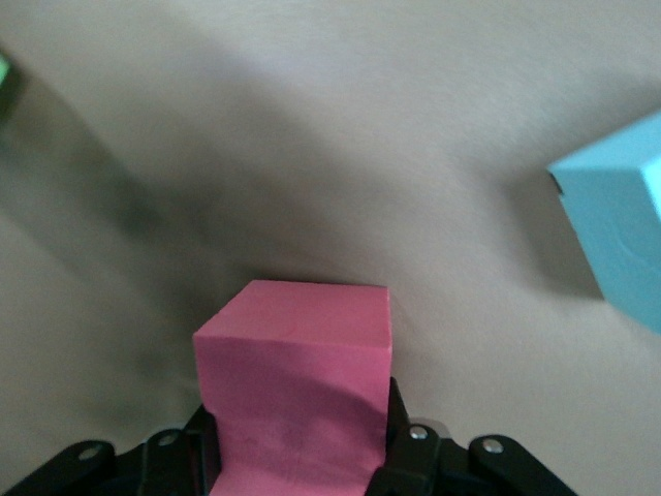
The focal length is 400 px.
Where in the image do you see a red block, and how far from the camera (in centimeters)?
(293, 355), 11.0 centimeters

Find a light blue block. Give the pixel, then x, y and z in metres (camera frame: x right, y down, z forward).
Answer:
[620, 227], at (0.084, -0.006, 0.116)

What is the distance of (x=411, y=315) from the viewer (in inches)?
6.57

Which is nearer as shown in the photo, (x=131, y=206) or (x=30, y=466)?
(x=131, y=206)

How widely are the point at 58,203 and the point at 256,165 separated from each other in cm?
9.9

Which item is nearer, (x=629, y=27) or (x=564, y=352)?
(x=629, y=27)

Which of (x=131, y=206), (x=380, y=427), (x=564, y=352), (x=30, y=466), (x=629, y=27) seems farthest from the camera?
(x=30, y=466)

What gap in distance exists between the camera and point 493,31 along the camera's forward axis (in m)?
0.14

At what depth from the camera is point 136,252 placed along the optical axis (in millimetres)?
184

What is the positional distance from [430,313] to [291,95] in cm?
10.5

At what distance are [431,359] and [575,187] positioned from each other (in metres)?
0.09

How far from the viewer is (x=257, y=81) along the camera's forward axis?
0.525 feet

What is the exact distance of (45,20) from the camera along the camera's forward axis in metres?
0.17

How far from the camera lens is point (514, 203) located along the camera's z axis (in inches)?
5.97

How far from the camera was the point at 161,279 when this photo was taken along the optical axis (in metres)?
0.18

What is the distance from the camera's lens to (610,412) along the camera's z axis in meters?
0.16

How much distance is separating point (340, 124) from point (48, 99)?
130 millimetres

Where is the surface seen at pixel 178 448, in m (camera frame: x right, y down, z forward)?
(-0.042, 0.054, 0.108)

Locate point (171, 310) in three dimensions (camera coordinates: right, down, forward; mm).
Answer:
(-75, 28, 186)
